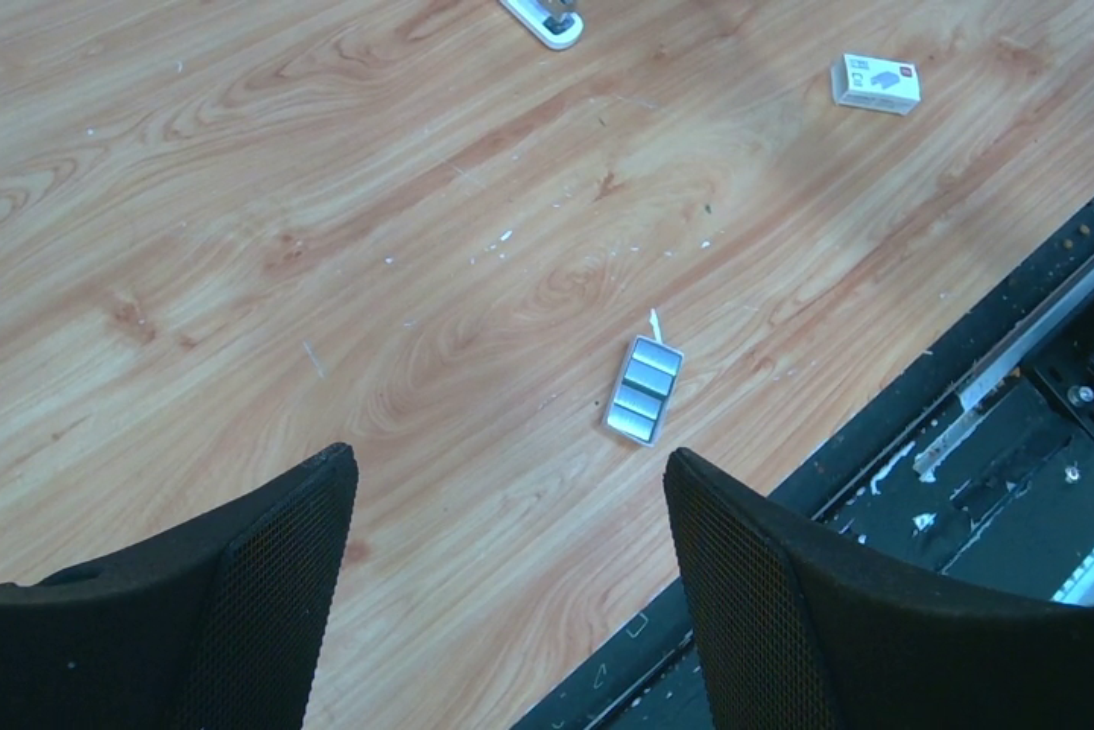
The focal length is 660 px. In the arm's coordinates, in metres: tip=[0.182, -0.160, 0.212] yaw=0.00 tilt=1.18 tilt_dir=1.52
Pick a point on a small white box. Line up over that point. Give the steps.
Small white box: pixel (872, 82)
Spot straight below the gripper: (458, 523)
Offset right in the picture ≈ 0.266 m
Offset up in the picture ≈ 0.299 m
Picture right, in the arm's axes = (cos(yaw), sin(yaw)) = (cos(0.00), sin(0.00)) = (1.000, 0.000)
Picture up, in the arm's axes = (-sin(yaw), cos(yaw)) = (0.000, 1.000)
Move = offset right × picture right + offset up × picture up = 0.266 × (1.000, 0.000) + 0.299 × (0.000, 1.000) = (0.266, 0.299) m
Goal = tip + move = (0.182, -0.160) + (0.266, 0.299) = (0.448, 0.139) m
Length of the move = √(0.266² + 0.299²) = 0.400 m
Lined up already (within 0.02 m)? 0.400 ≥ 0.02, so no
